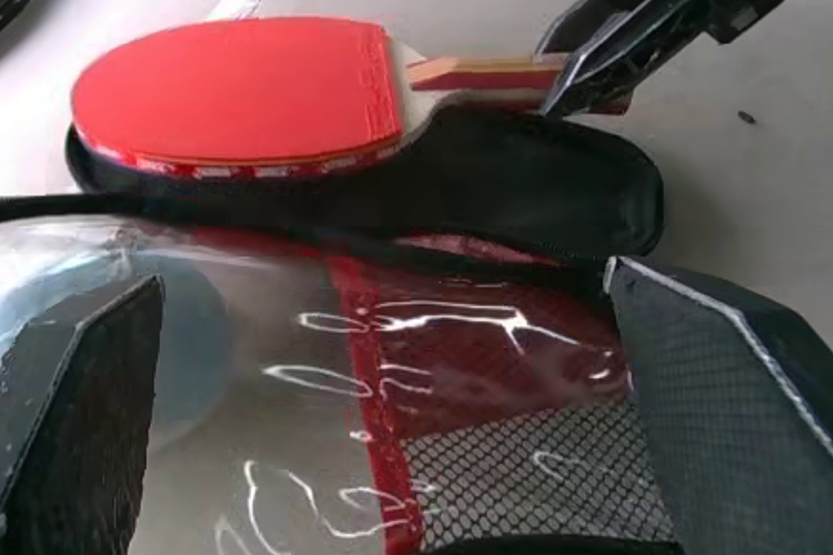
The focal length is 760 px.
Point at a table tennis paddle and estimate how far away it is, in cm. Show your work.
Pixel: (295, 95)
Edge pixels: (73, 97), (542, 97)
Size in the image = 542 - 73 = 469 px
Physical size ≈ 20.2 cm
Depth = focal length · physical size / size in the image = 760 · 20.2 / 469 = 32.7 cm
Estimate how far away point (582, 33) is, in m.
0.334
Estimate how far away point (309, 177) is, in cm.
29.4
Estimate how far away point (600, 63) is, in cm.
29.6
